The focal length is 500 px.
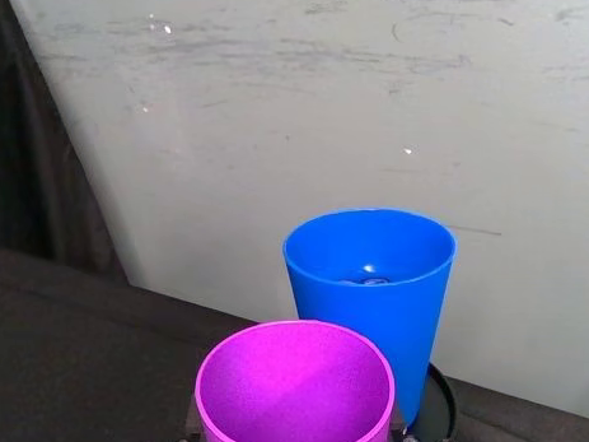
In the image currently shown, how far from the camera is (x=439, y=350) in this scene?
2.299ft

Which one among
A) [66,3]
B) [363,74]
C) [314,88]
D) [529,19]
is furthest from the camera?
[66,3]

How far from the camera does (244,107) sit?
2.135ft

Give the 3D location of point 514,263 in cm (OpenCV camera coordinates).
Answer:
(24.3, 4.7, 57.2)

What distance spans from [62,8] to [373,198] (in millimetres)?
529

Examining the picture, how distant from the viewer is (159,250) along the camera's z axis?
3.008 feet

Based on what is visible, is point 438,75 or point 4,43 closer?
point 438,75

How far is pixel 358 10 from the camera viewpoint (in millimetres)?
515

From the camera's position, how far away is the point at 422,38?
1.633 feet

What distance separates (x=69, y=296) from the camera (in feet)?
1.592

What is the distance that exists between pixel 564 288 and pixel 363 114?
0.946 feet

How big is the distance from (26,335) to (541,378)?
59.5 centimetres

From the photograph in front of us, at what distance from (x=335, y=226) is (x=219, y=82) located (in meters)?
0.438

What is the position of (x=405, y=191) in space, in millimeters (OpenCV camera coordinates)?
(127, -33, 595)

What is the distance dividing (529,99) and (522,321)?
269mm

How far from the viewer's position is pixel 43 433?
34.4 centimetres

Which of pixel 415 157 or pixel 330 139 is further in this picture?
pixel 330 139

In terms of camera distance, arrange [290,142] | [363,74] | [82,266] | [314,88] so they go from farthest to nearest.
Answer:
[82,266]
[290,142]
[314,88]
[363,74]

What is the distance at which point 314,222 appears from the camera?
0.265 metres

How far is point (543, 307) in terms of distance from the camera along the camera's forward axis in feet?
1.913

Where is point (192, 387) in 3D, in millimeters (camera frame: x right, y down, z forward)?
(-77, 126, 368)

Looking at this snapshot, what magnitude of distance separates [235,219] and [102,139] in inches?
10.99

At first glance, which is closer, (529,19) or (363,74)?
(529,19)
